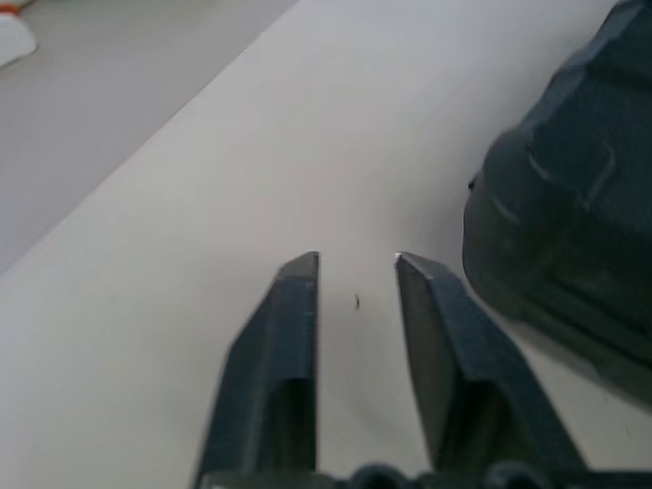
Input: I wonder if the spot at pixel <567, 328> is further away from the camera than the spot at pixel <443, 330>.
Output: yes
Input: Tell me if the spot at pixel <584, 358> is nearer to the camera than 5 cm.
Output: no
Input: Kindly provide the distance between the spot at pixel <584, 358> and the spot at pixel <462, 243>. I need it in cm. Use a full sentence.
Output: The estimated distance from the spot at pixel <462, 243> to the spot at pixel <584, 358> is 4.8 cm.
Input: Next, the distance between the spot at pixel <147, 131> and the spot at pixel <443, 330>. I need it in cm. Use a full sentence.
Output: Measured in 3D, the distance from the spot at pixel <147, 131> to the spot at pixel <443, 330> is 17.1 cm.
Input: Does the spot at pixel <462, 243> or the spot at pixel <423, 266> sit farther from the camera? Use a full sentence.
Output: Between the spot at pixel <423, 266> and the spot at pixel <462, 243>, the one that lies farther from the camera is the spot at pixel <462, 243>.
